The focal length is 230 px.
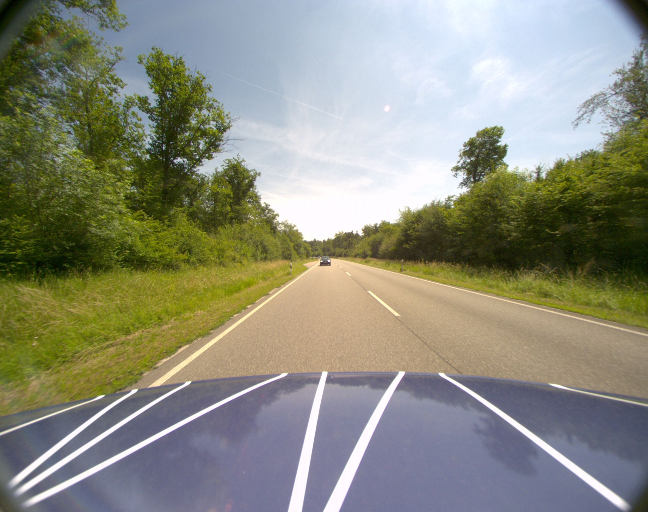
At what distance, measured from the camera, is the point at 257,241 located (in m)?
32.6

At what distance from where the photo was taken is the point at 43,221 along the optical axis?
808 centimetres

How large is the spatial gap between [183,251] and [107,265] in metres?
5.68

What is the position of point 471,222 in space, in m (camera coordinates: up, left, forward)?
(2.96, -11.93, 18.54)

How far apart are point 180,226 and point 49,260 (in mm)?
10438

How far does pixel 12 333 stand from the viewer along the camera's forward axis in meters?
4.45

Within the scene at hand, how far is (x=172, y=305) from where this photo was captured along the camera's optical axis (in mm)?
7124

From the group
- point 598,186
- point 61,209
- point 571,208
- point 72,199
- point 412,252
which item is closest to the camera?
point 72,199

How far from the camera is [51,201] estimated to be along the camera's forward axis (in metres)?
8.44

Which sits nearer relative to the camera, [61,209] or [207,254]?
[61,209]

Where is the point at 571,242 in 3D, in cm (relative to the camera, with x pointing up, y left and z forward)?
(82, -1269, 1173)

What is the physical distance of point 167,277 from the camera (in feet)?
37.7

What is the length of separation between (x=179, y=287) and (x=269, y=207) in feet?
149

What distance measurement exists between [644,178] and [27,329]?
18.9m

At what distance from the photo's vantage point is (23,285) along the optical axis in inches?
266

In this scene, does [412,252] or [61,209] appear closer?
[61,209]

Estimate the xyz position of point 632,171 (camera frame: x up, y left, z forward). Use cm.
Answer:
(343, -1207, 894)

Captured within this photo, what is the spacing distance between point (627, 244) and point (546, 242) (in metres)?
3.37

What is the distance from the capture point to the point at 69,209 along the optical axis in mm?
7644

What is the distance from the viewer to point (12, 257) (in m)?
6.41

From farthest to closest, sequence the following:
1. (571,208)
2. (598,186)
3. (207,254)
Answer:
1. (207,254)
2. (571,208)
3. (598,186)

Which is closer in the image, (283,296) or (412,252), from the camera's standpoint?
(283,296)

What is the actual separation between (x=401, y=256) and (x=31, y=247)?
3582 centimetres
